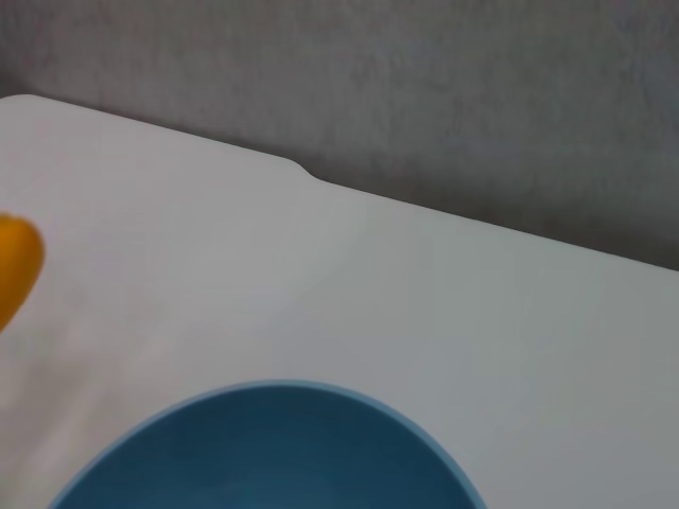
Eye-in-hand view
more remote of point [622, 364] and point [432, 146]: point [432, 146]
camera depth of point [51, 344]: 43.1 centimetres
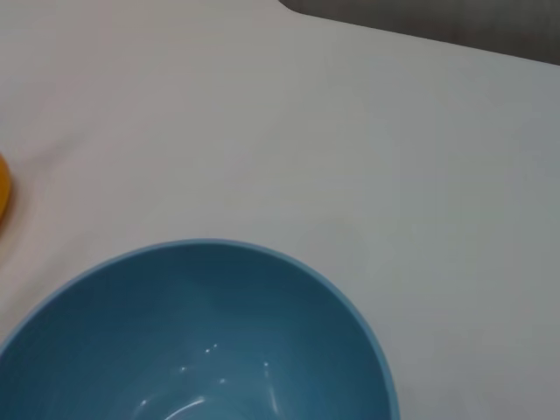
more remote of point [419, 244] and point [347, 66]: point [347, 66]
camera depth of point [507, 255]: 31.6 centimetres
